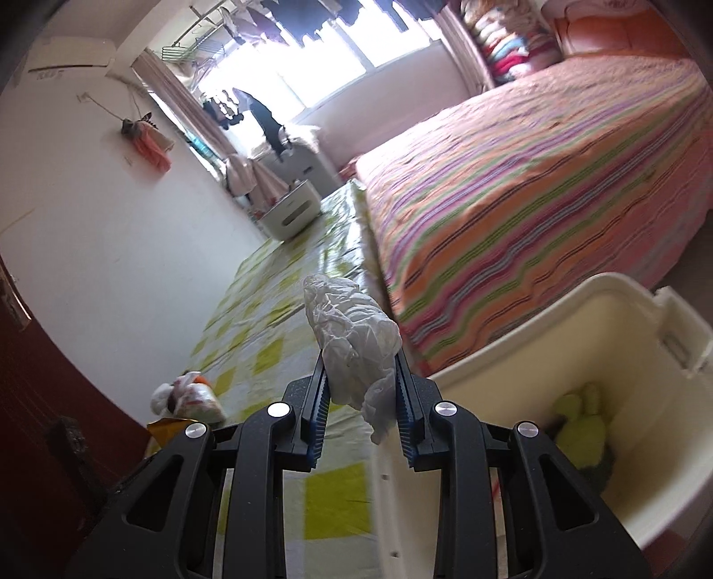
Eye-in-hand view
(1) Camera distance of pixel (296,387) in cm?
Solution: About 9.4 centimeters.
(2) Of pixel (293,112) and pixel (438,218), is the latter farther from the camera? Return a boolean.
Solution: False
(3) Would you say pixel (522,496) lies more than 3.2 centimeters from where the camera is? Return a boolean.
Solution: True
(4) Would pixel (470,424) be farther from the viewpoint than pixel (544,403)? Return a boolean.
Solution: False
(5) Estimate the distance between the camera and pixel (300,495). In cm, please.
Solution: About 16.2 centimeters.
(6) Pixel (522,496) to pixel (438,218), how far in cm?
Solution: About 33.9 centimeters.
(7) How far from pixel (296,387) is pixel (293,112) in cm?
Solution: About 281.3 centimeters.
